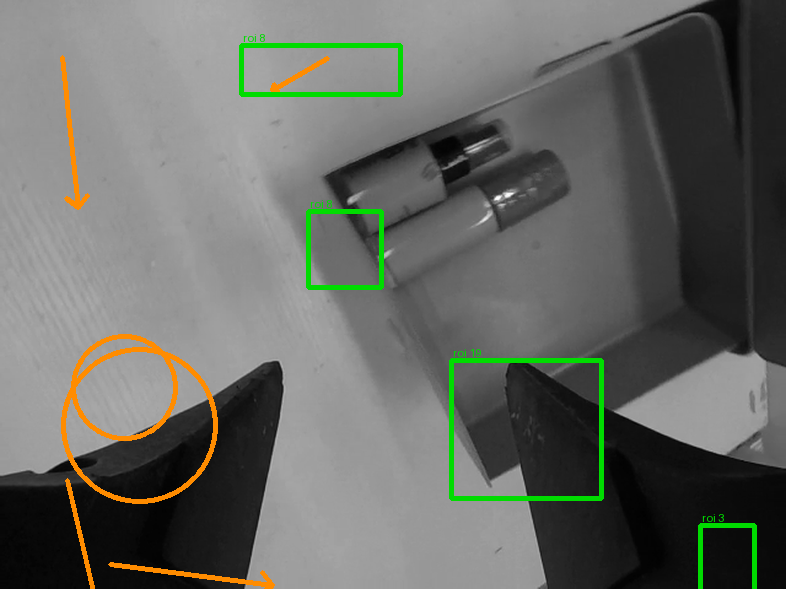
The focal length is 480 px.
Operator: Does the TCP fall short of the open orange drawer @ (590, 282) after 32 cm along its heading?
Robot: No.
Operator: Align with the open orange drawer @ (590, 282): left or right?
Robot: Right.
